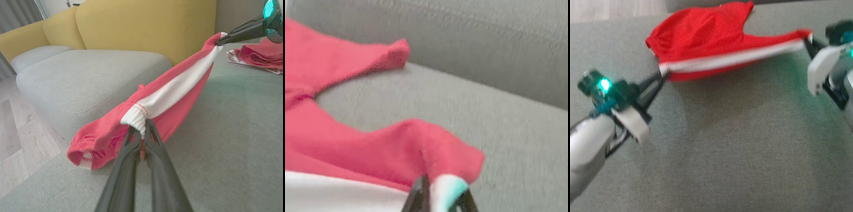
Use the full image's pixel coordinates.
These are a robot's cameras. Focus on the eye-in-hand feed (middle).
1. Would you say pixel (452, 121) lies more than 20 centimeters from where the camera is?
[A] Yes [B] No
A
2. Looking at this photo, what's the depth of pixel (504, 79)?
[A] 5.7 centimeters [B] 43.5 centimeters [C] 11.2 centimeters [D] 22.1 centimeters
B
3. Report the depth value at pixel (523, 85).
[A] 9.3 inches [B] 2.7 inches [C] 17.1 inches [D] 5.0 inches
C
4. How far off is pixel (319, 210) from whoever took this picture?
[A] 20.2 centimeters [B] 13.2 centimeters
B
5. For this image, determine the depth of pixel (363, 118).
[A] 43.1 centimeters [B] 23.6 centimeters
B
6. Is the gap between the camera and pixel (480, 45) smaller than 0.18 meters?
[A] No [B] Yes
A
